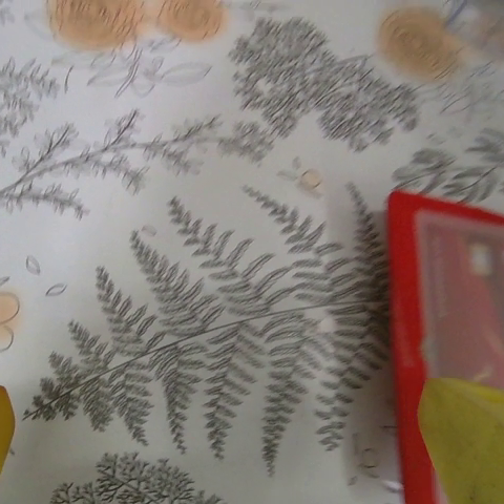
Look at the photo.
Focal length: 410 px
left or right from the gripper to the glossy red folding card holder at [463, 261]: Right
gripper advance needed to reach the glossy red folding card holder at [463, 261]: 0.058 m
